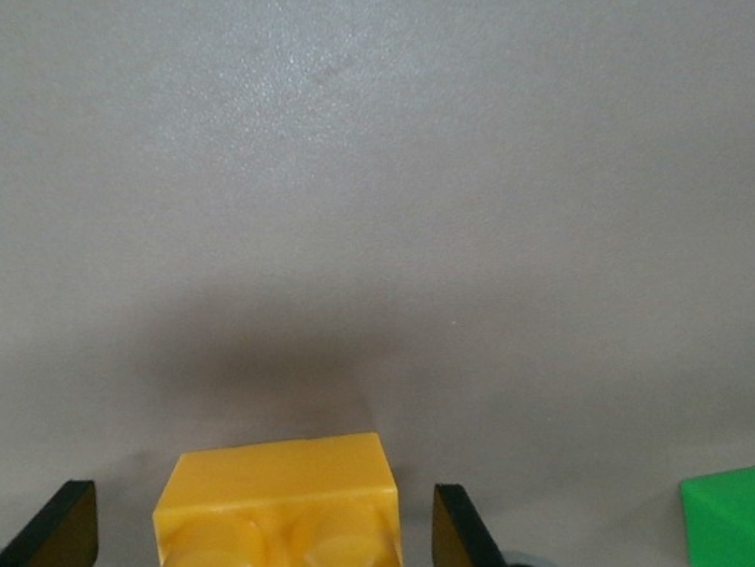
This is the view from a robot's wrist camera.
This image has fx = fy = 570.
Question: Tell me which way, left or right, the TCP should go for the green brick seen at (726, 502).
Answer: Right.

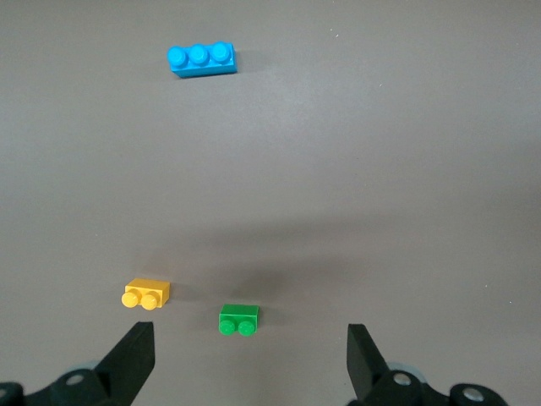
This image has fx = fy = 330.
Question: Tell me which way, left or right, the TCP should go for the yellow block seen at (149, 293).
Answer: Left.

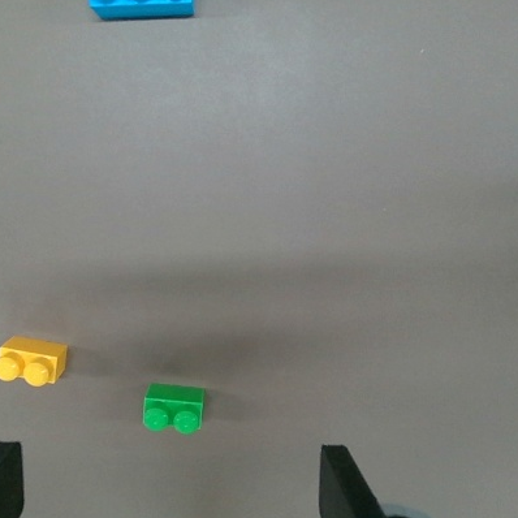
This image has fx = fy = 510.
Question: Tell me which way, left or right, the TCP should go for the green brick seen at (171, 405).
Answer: Left.

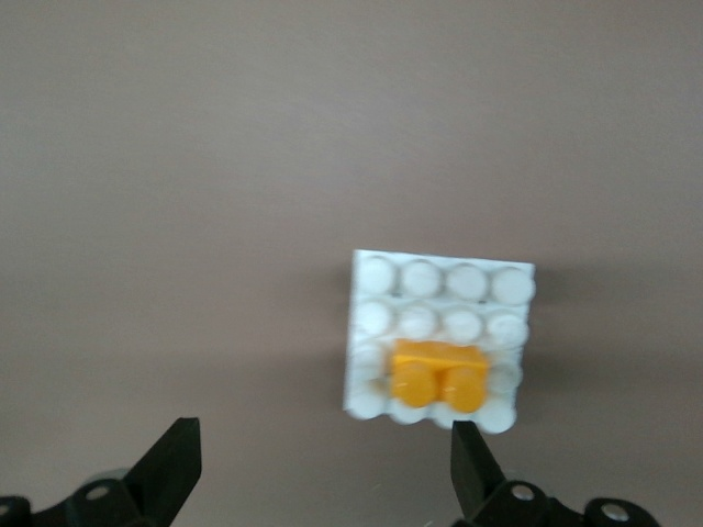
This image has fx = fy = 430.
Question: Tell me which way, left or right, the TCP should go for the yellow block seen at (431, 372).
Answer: Right.

